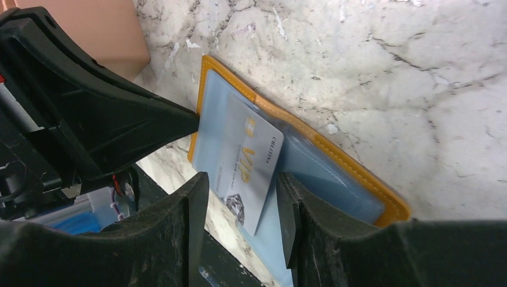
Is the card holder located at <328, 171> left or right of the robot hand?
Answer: right
